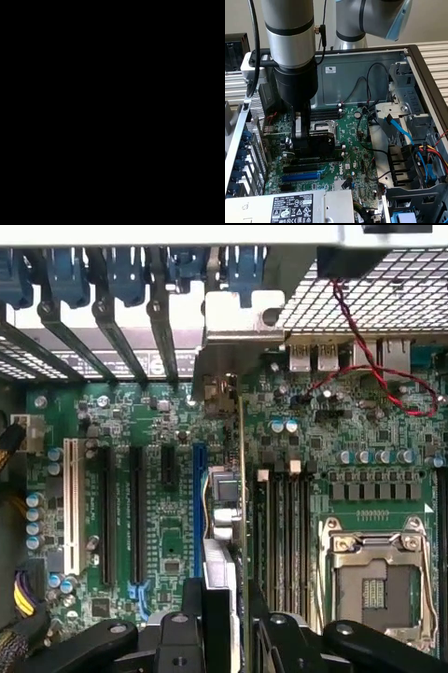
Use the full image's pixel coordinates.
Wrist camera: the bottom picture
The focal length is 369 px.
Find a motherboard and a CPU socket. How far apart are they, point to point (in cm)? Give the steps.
Motherboard: at (172, 551), depth ≈ 24.3 cm
CPU socket: at (375, 585), depth ≈ 24.4 cm
Difference across the image ≈ 13.8 cm
Depth difference = 24.4 − 24.3 = 0.1 cm
Total distance = √(difference across the image² + depth difference²) = √(13.8² + 0.1²) = 13.8 cm
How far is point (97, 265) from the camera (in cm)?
12.9
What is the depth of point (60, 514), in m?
0.244
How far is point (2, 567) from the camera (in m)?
0.224
